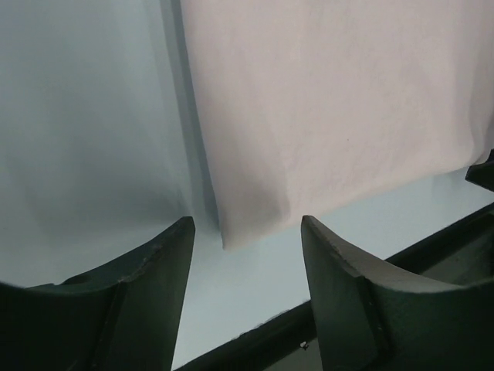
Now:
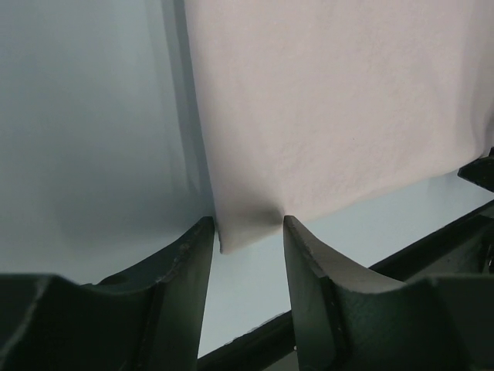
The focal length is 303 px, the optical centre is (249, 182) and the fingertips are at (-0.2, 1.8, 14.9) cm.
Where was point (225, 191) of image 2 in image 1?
[228, 191]
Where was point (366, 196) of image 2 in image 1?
[365, 196]
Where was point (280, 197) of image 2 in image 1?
[279, 195]
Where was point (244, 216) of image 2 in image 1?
[247, 214]
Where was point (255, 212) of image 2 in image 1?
[257, 211]
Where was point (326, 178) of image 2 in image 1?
[325, 178]
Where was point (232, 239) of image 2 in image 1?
[234, 236]
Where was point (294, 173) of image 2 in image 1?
[293, 174]
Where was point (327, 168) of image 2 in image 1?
[326, 169]
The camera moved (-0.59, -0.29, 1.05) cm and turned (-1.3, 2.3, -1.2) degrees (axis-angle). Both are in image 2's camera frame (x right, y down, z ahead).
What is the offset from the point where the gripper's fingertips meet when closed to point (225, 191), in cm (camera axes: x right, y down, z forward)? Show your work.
In image 1: (228, 191)
Lens distortion: small
With the camera's turn undone = (228, 191) rotated by (1.3, -2.3, 1.2) degrees = (216, 184)
Disparity in x = 216 − 225 = -9 px, too small to triangulate
Depth by eye ≈ 13.9 cm
Right of the camera = (x − centre x) × depth / focal length = (225 − 249) × 13.9 / 303 = -1.1 cm
Down from the camera = (y − centre y) × depth / focal length = (191 − 182) × 13.9 / 303 = 0.4 cm
From the fingertips = (right, down, depth) − fingertips = (-1.1, 0.4, 13.9) − (-0.2, 1.8, 14.9) = (-0.9, -1.4, -1.0) cm
Between the fingers? maybe
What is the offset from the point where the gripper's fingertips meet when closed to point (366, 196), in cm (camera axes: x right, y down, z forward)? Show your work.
In image 1: (365, 196)
Lens distortion: small
With the camera's turn undone = (365, 196) rotated by (1.3, -2.3, 1.2) degrees = (351, 191)
Disparity in x = 351 − 366 = -15 px
Pixels from centre = 351 − 249 = 102 px
Depth = (focal length × move right − pixels from centre × move ahead) / disparity = (303 × (-0.59) − 102 × 1.05) / (-15) = (-178.77 − 107.1) / (-15) = -285.87 / (-15) = 19.1 cm
Right of the camera = (x − centre x) × depth / focal length = (366 − 249) × 19.1 / 303 = 7.4 cm
Down from the camera = (y − centre y) × depth / focal length = (196 − 182) × 19.1 / 303 = 0.9 cm
From the fingertips = (right, down, depth) − fingertips = (7.4, 0.9, 19.1) − (-0.2, 1.8, 14.9) = (7.6, -0.9, 4.2) cm
Between the fingers? no
